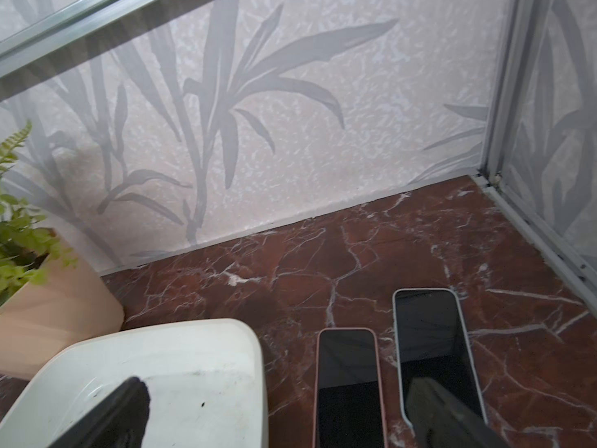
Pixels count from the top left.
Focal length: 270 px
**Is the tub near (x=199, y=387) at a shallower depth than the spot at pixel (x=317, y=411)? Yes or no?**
No

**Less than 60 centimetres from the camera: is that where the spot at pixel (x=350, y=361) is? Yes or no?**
Yes

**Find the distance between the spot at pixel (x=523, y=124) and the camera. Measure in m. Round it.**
Maybe 0.45 metres.

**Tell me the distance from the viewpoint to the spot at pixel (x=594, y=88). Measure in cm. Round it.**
34 centimetres from the camera.

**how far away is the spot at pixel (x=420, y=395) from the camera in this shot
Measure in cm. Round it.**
The depth is 9 centimetres.

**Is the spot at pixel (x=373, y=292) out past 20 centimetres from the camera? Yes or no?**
Yes

